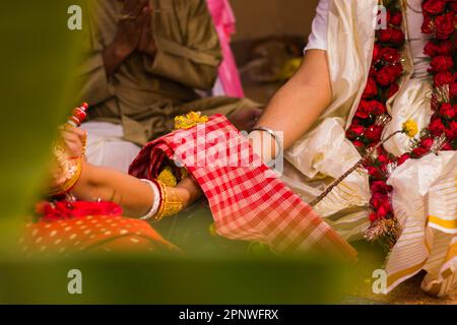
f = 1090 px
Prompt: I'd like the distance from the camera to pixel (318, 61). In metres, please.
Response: roughly 2.31 m

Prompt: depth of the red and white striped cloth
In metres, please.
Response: roughly 2.06 m

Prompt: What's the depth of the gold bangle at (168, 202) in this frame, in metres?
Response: roughly 2.01 m

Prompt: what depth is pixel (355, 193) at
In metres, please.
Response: roughly 2.20 m

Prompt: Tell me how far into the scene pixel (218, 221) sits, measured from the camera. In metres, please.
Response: roughly 1.97 m

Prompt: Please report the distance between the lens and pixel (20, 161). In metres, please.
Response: roughly 1.38 m

